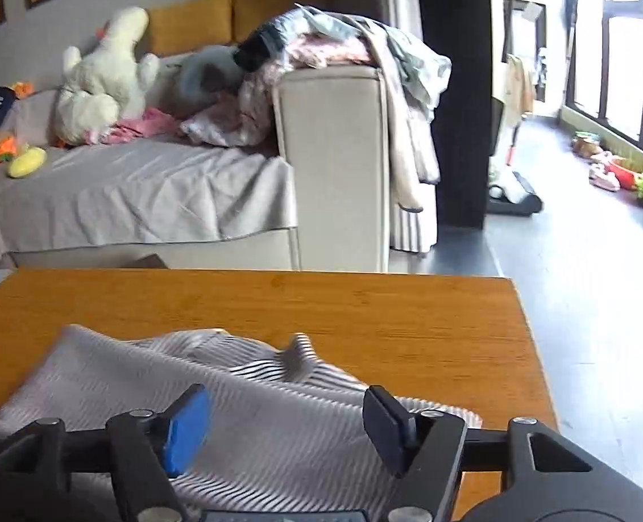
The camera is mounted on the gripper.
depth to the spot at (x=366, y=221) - 103 centimetres
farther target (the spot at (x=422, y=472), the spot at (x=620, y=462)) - The spot at (x=620, y=462)
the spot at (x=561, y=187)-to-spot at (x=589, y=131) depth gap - 83 centimetres
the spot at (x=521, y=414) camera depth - 24 centimetres
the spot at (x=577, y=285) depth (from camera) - 128 centimetres
